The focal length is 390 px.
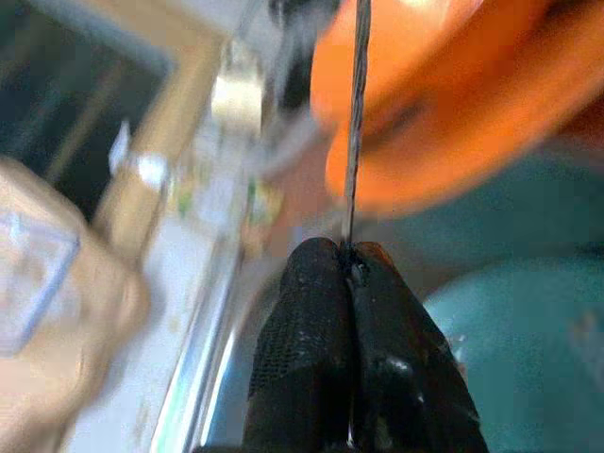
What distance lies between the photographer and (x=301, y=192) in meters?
0.41

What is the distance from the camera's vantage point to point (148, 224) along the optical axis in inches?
19.82

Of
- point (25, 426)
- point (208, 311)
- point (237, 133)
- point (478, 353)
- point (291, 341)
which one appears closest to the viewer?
point (291, 341)

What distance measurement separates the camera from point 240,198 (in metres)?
0.42

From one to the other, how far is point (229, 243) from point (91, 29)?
1.561 ft

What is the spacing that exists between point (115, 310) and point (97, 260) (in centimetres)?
6.2

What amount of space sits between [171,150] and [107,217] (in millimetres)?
130

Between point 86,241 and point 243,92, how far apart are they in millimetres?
262

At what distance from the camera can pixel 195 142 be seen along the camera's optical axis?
1.895 feet

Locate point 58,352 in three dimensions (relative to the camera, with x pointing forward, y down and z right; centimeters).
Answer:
(39.0, 12.8, -25.2)

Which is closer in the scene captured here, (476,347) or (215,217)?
(476,347)

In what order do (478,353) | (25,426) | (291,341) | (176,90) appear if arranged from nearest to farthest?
(291,341)
(478,353)
(25,426)
(176,90)

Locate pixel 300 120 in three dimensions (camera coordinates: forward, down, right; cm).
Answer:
(44.1, -12.4, -0.5)

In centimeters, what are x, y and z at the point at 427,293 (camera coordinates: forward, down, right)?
(34.5, 5.9, 11.1)

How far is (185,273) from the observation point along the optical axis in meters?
0.50

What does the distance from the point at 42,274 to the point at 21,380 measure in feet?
0.34

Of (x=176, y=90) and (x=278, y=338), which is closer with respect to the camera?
(x=278, y=338)

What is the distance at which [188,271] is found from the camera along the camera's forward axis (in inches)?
19.68

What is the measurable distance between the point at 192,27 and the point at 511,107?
0.65 m

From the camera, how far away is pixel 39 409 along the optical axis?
0.37 meters

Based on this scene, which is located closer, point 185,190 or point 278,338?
point 278,338

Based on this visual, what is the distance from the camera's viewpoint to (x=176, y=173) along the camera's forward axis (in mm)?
409

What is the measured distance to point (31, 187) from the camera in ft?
1.51
